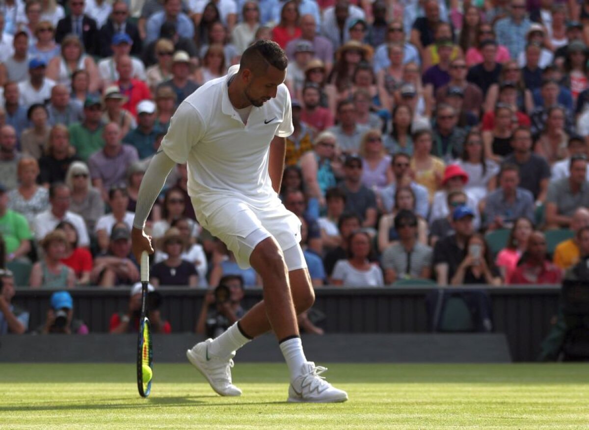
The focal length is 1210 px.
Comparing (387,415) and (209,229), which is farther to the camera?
(209,229)

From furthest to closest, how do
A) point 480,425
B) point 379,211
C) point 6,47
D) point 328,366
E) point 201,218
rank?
point 6,47
point 379,211
point 328,366
point 201,218
point 480,425

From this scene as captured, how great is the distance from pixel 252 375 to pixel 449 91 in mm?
7506

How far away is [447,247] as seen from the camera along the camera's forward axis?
12461 millimetres

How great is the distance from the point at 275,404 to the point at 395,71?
10.9m

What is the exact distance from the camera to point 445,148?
15.1m

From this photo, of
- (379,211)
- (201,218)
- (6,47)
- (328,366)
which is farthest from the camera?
(6,47)

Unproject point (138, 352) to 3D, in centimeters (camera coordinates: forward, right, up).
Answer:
(604, -78, -69)

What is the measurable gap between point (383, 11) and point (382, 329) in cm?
663

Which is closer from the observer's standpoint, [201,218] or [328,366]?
[201,218]

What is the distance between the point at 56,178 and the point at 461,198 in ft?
15.4

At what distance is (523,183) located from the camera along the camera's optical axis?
1422cm

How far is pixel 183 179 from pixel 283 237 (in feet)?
24.4

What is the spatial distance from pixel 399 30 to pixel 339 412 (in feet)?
39.1

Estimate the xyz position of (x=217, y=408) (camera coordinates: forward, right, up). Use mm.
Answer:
(5641, -359, -903)

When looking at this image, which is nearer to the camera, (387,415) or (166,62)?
(387,415)

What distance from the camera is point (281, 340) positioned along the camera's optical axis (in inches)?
233

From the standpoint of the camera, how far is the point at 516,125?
15172 mm

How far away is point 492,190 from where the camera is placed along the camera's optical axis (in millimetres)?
14227

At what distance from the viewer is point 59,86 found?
14.8m

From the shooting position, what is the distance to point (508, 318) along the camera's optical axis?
12.2 meters

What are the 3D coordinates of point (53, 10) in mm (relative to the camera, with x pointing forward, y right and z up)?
(17391, -3472, 2946)

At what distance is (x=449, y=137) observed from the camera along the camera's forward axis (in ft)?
49.4
